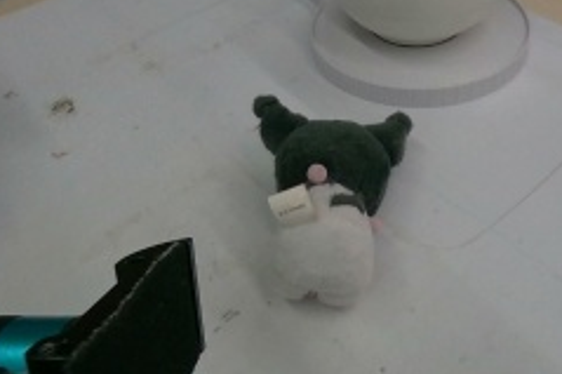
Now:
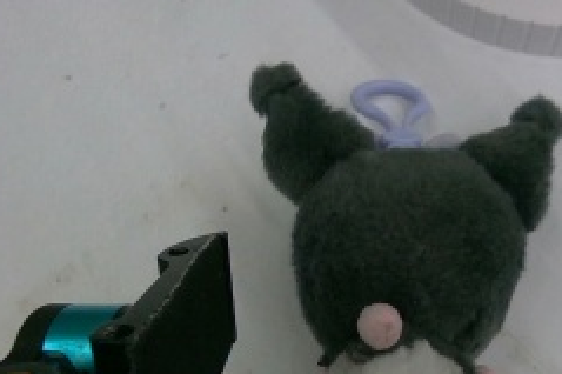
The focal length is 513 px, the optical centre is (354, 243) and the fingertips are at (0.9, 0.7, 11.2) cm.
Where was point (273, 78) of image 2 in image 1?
[264, 100]
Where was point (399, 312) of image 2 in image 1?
[326, 170]
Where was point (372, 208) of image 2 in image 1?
[313, 132]
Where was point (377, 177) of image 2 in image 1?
[315, 125]
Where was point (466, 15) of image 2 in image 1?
[365, 88]
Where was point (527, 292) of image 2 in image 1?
[402, 208]
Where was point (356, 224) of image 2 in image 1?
[305, 138]
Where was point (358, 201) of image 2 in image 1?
[307, 131]
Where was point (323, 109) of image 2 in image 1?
[290, 112]
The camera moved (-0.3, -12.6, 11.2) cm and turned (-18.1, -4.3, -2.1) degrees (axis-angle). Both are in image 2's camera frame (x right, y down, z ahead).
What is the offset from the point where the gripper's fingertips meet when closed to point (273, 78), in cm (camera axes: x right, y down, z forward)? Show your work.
Same point in image 1: (264, 100)
Lens distortion: small
Corrected for the turn = (264, 100) rotated by (18.1, 4.3, 2.1) degrees = (302, -99)
Shift in y = -99 - 78 = -177 px
Pixels from centre = -99 - 243 = -342 px
Depth = (focal length × move down - pixels from centre × move ahead) / shift = (513 × (-12.6) - (-342) × 11.2) / (-177) = (-6463.8 - (-3830.4)) / (-177) = -2633.4 / (-177) = 14.9 cm
Right of the camera = (x - centre x) × depth / focal length = (273 - 354) × 14.9 / 513 = -2.4 cm
Down from the camera = (y - centre y) × depth / focal length = (78 - 243) × 14.9 / 513 = -4.8 cm
From the fingertips = (right, down, depth) - fingertips = (-2.4, -4.8, 14.9) - (0.9, 0.7, 11.2) = (-3.3, -5.5, 3.7) cm
Between the fingers? no
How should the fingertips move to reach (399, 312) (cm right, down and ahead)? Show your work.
Same point in image 1: (326, 170)
Lens distortion: small
Corrected for the turn = (326, 170) rotated by (18.1, 4.3, 2.1) degrees = (370, -10)
Shift in y = -10 - 312 = -322 px
Pixels from centre = -10 - 243 = -253 px
Depth = (focal length × move down - pixels from centre × move ahead) / shift = (513 × (-12.6) - (-253) × 11.2) / (-322) = (-6463.8 - (-2833.6)) / (-322) = -3630.2 / (-322) = 11.3 cm
Right of the camera = (x - centre x) × depth / focal length = (399 - 354) × 11.3 / 513 = 1.0 cm
Down from the camera = (y - centre y) × depth / focal length = (312 - 243) × 11.3 / 513 = 1.5 cm
From the fingertips = (right, down, depth) - fingertips = (1.0, 1.5, 11.3) - (0.9, 0.7, 11.2) = (0.1, 0.8, 0.1) cm
Between the fingers? yes
